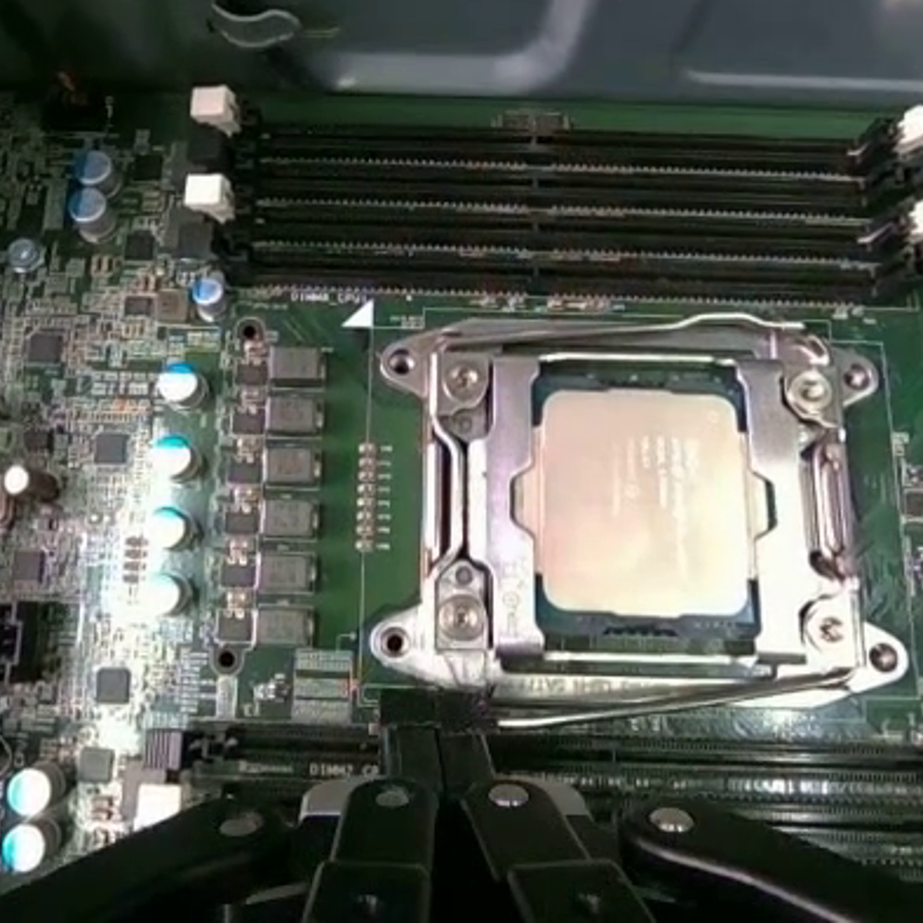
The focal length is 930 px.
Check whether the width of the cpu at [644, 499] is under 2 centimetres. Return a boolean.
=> False
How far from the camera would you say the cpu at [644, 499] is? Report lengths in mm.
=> 178 millimetres.
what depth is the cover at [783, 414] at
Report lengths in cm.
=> 18.3 centimetres.
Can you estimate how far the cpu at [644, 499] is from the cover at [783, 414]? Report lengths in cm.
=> 3.4 centimetres.
